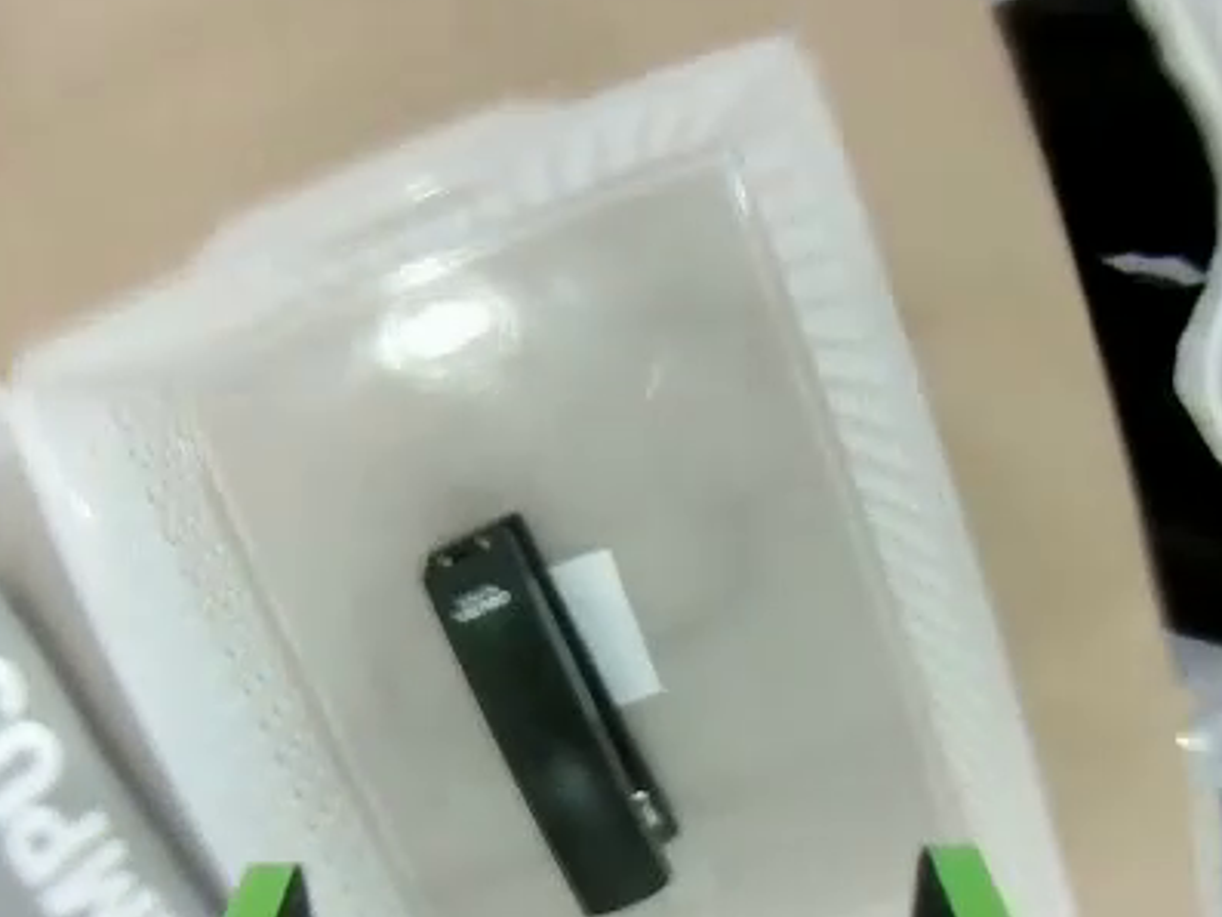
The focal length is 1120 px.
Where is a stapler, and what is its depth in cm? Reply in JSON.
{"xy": [543, 709], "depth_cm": 31.4}
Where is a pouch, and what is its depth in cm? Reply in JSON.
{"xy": [16, 789], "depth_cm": 31.5}
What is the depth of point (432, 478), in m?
0.34
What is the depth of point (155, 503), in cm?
30.4
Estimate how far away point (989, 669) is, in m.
0.27
